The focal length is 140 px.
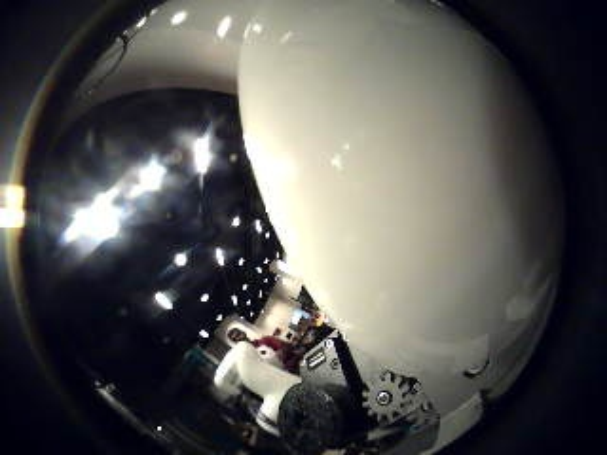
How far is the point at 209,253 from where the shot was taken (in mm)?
3221

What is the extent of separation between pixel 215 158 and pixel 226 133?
0.582m

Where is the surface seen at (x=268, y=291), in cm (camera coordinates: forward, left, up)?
(690.3, 172.0, -343.1)

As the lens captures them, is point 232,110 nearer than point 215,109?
No

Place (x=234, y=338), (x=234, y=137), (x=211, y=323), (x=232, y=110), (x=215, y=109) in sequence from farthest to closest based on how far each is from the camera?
(x=211, y=323)
(x=234, y=137)
(x=232, y=110)
(x=215, y=109)
(x=234, y=338)

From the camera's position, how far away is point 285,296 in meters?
6.621

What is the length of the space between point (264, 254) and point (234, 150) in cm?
423.0

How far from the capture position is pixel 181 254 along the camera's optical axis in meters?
2.353

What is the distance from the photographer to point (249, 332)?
4.546m

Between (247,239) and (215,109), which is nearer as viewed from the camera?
(215,109)

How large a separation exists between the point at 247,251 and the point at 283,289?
3.307 meters

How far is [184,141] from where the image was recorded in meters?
1.674

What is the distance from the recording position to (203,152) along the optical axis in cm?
193.7

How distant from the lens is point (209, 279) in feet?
11.212

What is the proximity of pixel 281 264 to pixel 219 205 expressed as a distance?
15.727 ft

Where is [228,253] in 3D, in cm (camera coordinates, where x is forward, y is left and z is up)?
(387.8, 214.0, -83.2)

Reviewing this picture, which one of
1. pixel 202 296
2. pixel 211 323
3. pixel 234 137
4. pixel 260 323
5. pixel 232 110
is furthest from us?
pixel 260 323

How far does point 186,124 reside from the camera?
154.9cm

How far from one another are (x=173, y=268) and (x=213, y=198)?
1779mm

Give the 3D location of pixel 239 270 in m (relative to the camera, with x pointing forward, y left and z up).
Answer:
(4.572, 2.123, -1.565)

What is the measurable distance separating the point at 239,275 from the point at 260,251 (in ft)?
4.103

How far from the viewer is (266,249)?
5.845 m

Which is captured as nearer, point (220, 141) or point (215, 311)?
point (220, 141)
